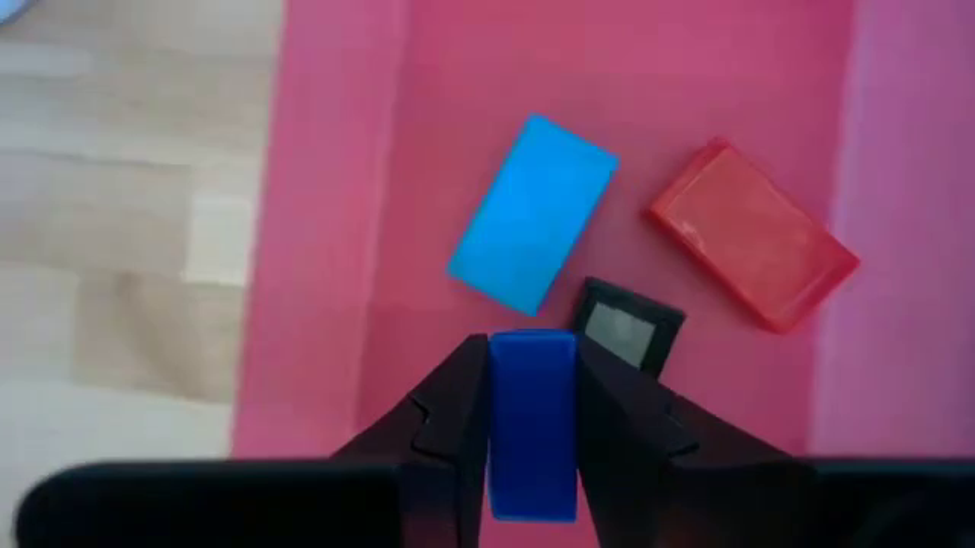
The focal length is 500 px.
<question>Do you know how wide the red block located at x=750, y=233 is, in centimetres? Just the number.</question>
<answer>3.4</answer>
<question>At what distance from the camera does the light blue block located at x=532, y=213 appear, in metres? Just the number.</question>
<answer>0.169</answer>
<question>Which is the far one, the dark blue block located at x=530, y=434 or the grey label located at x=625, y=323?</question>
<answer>grey label</answer>
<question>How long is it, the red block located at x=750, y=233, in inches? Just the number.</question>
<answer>2.4</answer>
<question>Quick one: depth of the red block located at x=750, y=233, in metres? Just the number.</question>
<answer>0.162</answer>
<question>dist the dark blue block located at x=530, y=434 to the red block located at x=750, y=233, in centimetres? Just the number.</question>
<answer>11.4</answer>
